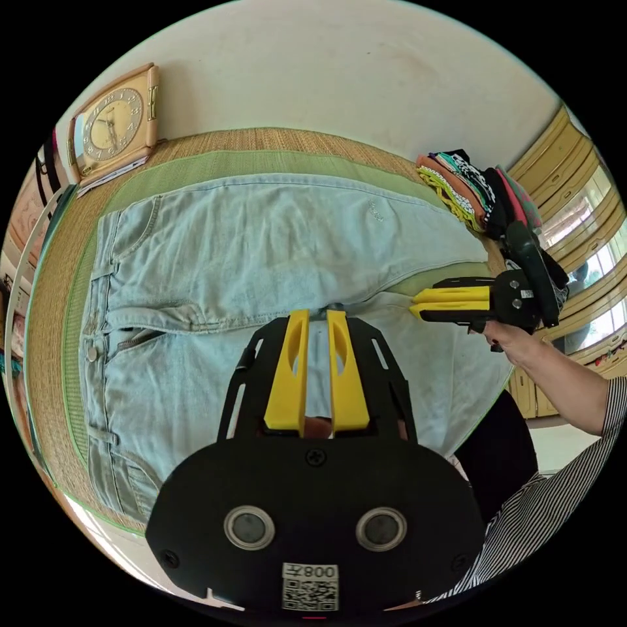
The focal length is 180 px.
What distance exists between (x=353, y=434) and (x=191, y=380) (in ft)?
0.67

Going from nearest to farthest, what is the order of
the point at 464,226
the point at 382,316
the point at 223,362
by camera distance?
1. the point at 223,362
2. the point at 382,316
3. the point at 464,226

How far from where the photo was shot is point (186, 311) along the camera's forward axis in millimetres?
195

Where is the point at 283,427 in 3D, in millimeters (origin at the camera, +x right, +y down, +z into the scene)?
(-12, 41, 61)

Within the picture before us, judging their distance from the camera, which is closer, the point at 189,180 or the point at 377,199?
the point at 189,180

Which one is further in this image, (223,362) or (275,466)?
(223,362)

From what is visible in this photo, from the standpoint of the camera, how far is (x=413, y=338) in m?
0.28

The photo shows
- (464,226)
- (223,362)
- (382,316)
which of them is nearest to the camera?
(223,362)

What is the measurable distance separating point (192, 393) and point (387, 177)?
29.81 inches

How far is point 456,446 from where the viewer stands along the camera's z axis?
234 mm

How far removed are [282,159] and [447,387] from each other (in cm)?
65.2

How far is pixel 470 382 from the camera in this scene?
0.969 feet

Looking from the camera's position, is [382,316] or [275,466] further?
[382,316]

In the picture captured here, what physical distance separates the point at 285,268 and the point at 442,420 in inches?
14.32

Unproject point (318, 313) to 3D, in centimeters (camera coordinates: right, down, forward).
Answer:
(0.4, -0.8, 23.7)

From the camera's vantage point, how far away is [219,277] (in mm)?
223

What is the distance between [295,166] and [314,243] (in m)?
0.28

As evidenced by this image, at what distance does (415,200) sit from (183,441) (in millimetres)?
779

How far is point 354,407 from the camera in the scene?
0.220 ft

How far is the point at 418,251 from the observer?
38.1 centimetres

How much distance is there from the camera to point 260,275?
9.26 inches

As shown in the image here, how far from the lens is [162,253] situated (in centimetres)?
21.4

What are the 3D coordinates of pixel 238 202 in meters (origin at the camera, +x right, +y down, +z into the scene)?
(-0.143, -0.214, 0.281)
